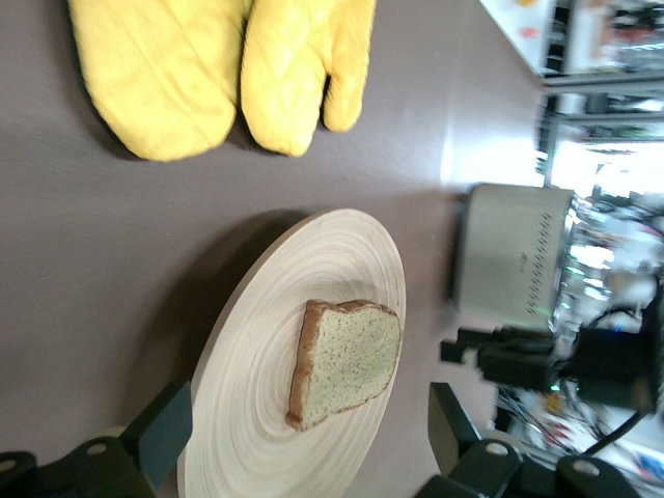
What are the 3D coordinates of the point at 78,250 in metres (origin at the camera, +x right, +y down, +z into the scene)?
(-0.132, -0.002, 0.206)

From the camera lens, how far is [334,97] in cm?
33.9

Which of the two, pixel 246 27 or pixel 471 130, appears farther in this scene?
pixel 471 130

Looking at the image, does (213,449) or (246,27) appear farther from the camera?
(213,449)

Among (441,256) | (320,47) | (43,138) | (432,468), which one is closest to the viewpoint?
(43,138)

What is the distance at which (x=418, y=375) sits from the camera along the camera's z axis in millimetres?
684

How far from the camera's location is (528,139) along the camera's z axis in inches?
46.98

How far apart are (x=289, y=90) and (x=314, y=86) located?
36mm

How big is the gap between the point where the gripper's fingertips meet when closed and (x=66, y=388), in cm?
14.1

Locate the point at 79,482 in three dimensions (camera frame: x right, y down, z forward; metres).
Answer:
(-0.059, 0.053, 0.092)

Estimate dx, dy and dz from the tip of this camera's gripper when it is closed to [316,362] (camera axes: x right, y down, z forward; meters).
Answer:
(-0.006, 0.035, 0.194)

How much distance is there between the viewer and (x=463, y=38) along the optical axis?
613mm

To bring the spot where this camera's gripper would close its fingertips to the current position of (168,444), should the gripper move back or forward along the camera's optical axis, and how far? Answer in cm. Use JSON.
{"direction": "back", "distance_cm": 3.5}

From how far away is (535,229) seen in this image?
0.647 meters

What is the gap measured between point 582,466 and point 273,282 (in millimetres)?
223

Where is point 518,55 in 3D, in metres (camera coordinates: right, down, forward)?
(0.424, -0.459, 0.924)

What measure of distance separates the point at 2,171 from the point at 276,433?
0.285m

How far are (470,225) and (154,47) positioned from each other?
606 millimetres

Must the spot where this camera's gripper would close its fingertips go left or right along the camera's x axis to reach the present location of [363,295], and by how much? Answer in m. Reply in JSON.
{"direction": "right", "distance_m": 0.040}

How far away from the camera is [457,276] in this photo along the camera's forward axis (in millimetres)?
742

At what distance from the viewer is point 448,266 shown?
72.4 centimetres

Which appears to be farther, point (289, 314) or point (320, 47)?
point (289, 314)

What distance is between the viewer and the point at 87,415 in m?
0.223

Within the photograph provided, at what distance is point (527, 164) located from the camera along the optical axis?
48.83 inches

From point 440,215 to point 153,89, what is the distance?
0.519 meters

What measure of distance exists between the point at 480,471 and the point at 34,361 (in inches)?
8.25

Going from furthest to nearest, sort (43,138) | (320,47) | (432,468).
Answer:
1. (432,468)
2. (320,47)
3. (43,138)
